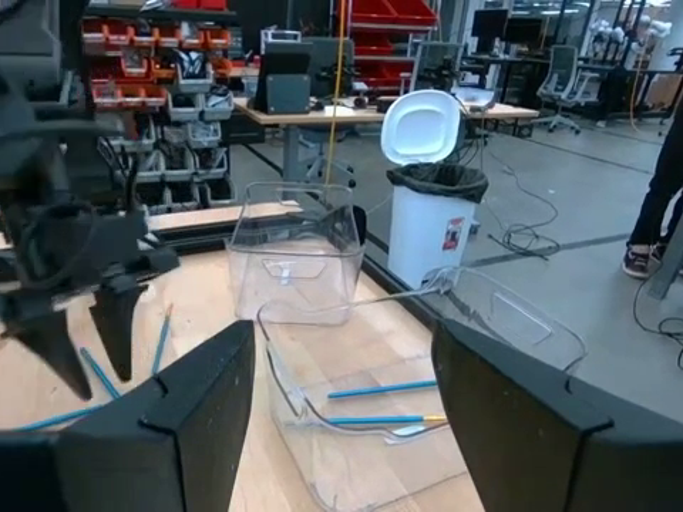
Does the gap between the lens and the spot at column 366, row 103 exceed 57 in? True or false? true
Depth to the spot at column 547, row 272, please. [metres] 2.698 m
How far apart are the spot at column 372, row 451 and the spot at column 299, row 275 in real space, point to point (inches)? 9.1 in
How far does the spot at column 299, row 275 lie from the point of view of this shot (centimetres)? 57.1 cm
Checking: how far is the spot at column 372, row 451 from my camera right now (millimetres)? 414 mm
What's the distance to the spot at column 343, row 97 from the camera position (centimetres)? 295.4 cm
